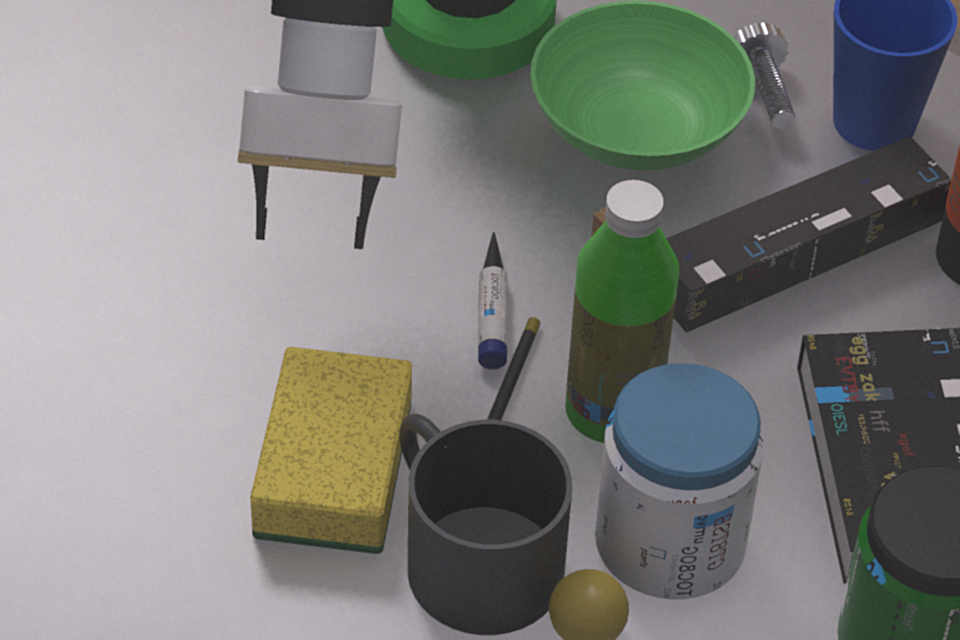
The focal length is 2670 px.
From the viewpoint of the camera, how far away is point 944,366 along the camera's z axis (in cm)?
153.5

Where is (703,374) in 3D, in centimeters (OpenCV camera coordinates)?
(11.9, 2.9, 141.9)

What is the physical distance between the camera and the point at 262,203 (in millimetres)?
1498

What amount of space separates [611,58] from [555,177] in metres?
0.102

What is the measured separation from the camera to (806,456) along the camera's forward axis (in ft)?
5.009

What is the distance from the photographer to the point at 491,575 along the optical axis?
1398 mm

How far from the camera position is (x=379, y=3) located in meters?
1.465

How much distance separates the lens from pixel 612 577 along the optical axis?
1.423 m

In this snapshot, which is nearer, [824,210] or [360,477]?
[360,477]

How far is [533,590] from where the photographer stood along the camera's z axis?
1.420 meters

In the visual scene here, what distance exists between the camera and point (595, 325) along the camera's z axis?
1.460 metres

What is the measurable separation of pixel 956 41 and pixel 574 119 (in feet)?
3.728

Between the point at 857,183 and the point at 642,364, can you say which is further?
the point at 857,183

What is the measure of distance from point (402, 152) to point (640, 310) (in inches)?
11.41

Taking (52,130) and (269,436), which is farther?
(52,130)

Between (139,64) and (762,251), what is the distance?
431 millimetres

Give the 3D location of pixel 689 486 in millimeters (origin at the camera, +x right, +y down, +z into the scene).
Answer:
(108, 86, 1381)
